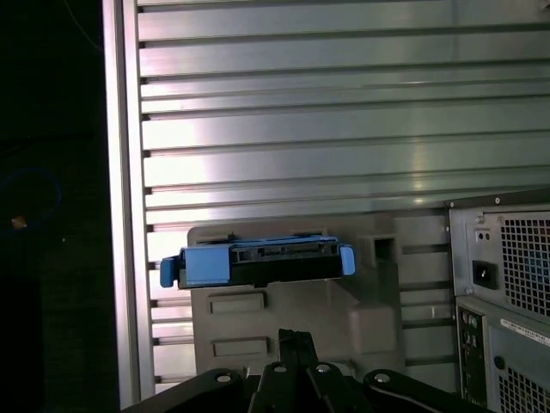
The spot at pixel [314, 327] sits 35 centimetres from the camera.
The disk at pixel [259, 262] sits 21 centimetres from the camera.
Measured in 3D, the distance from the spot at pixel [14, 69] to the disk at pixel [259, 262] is 143 centimetres.
